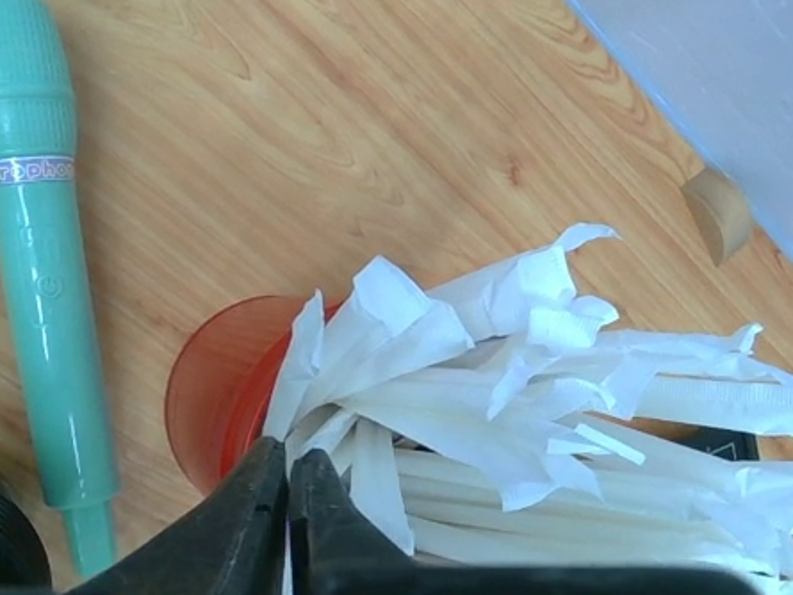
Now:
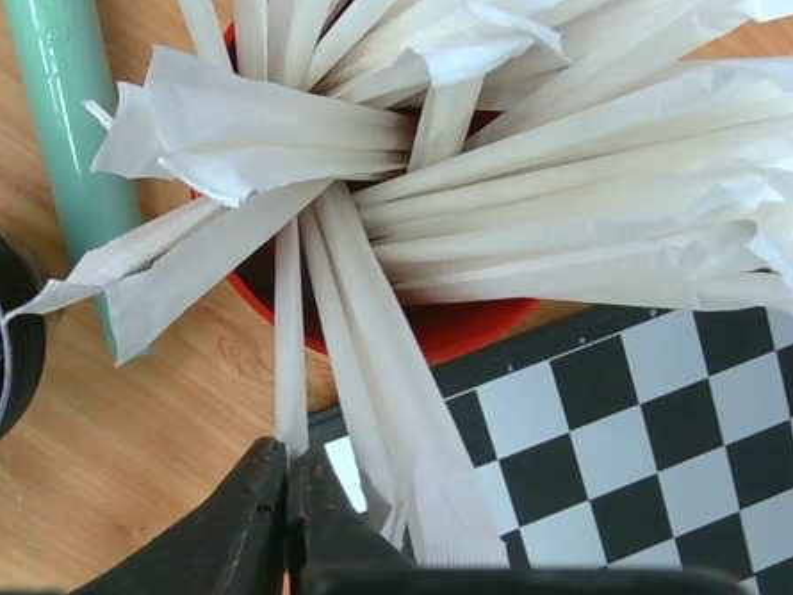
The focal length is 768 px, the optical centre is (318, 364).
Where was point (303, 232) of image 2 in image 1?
hidden
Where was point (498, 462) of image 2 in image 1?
out of view
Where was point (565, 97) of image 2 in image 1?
hidden
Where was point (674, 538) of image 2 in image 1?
out of view
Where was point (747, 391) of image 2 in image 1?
hidden
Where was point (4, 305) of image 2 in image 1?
out of view
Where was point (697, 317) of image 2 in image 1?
hidden
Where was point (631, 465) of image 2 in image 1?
out of view
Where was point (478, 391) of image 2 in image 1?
hidden
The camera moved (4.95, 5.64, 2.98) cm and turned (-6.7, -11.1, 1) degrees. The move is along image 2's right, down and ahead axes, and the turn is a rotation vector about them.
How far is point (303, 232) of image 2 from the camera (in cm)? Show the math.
Same point in image 1: hidden, so can't triangulate
Depth ≈ 17.9 cm
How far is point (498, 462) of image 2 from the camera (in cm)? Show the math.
Same point in image 1: out of view, so can't triangulate
Depth ≈ 34.8 cm
